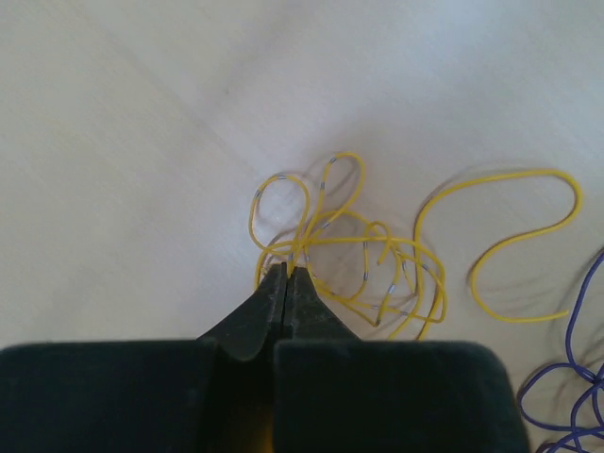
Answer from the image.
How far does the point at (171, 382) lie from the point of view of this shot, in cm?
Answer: 3 centimeters.
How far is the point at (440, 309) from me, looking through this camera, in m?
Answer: 0.17 meters.
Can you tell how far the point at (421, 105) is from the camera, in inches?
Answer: 6 inches.
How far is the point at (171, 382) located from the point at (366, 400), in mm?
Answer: 17 millimeters.
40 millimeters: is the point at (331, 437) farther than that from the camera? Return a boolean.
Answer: False
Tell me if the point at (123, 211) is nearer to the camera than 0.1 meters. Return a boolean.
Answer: False
